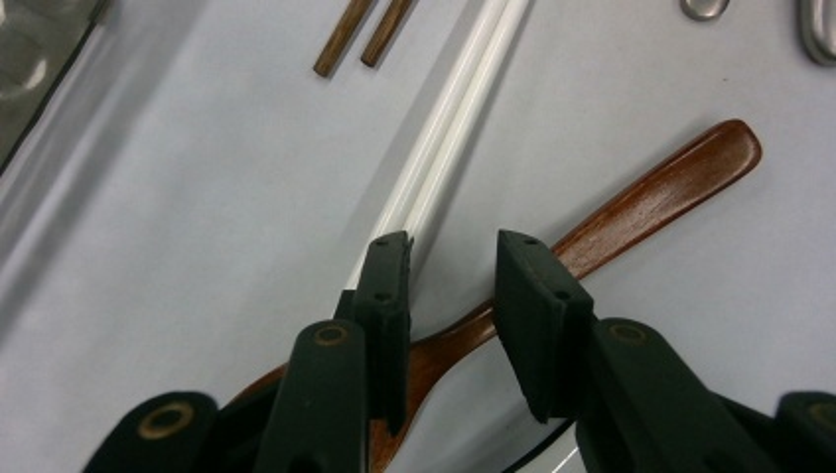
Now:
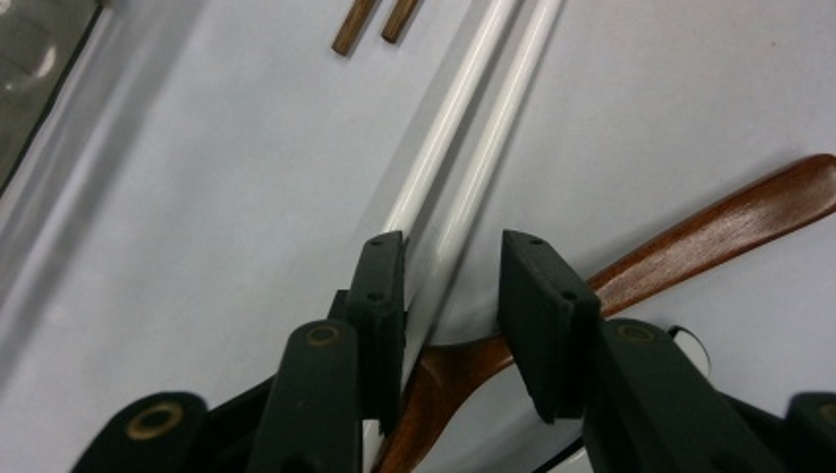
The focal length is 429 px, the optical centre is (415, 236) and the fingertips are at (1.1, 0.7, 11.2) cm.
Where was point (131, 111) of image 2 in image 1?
[116, 124]
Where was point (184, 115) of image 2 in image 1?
[168, 128]
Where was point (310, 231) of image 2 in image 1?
[287, 243]
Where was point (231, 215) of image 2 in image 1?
[210, 226]
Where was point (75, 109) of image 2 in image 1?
[63, 120]
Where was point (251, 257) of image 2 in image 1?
[228, 267]
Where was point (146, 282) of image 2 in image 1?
[124, 289]
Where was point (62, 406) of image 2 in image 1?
[30, 412]
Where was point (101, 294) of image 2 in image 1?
[78, 300]
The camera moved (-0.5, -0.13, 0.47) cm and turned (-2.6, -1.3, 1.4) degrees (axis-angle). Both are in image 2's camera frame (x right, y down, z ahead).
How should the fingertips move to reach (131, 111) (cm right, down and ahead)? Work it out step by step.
In image 1: (116, 124)
Lens distortion: small
With the camera's turn undone = (116, 124) rotated by (2.6, 1.3, -1.4) degrees = (124, 112)
Shift in x = 124 − 131 = -7 px, too small to triangulate
Depth ≈ 11.8 cm
Right of the camera = (x − centre x) × depth ÷ focal length = (131 − 415) × 11.8 ÷ 429 = -7.8 cm
Down from the camera = (y − centre y) × depth ÷ focal length = (111 − 236) × 11.8 ÷ 429 = -3.4 cm
From the fingertips = (right, down, depth) − fingertips = (-7.8, -3.4, 11.8) − (1.1, 0.7, 11.2) = (-8.9, -4.1, 0.6) cm
Between the fingers? no
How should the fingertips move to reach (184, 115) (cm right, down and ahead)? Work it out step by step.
In image 1: (168, 128)
Lens distortion: small
With the camera's turn undone = (168, 128) rotated by (2.6, 1.3, -1.4) degrees = (175, 115)
Shift in x = 175 − 184 = -9 px, too small to triangulate
Depth ≈ 11.8 cm
Right of the camera = (x − centre x) × depth ÷ focal length = (184 − 415) × 11.8 ÷ 429 = -6.4 cm
Down from the camera = (y − centre y) × depth ÷ focal length = (115 − 236) × 11.8 ÷ 429 = -3.3 cm
From the fingertips = (right, down, depth) − fingertips = (-6.4, -3.3, 11.8) − (1.1, 0.7, 11.2) = (-7.5, -4.0, 0.6) cm
Between the fingers? no
